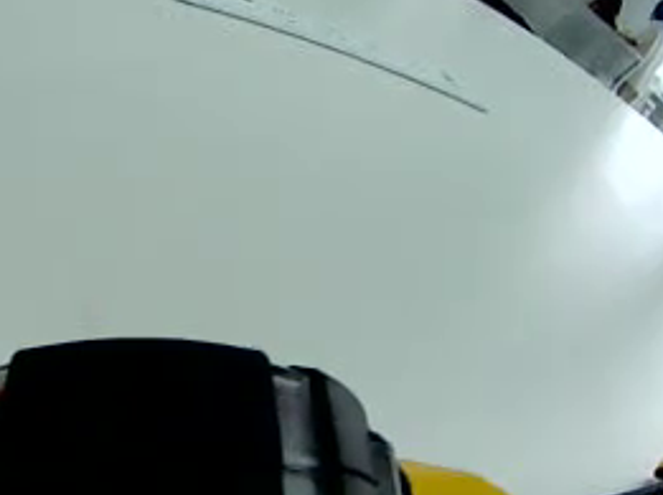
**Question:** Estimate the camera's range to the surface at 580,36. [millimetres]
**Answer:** Roughly 1588 millimetres.

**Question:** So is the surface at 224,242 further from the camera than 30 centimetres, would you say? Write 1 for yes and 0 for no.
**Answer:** 0

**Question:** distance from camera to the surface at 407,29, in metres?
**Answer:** Roughly 0.54 metres.

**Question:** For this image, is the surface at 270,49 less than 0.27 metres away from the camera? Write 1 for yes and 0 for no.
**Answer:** 0

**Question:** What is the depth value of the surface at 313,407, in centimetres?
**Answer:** Roughly 7 centimetres.

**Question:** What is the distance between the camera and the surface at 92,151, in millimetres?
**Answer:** Roughly 197 millimetres.

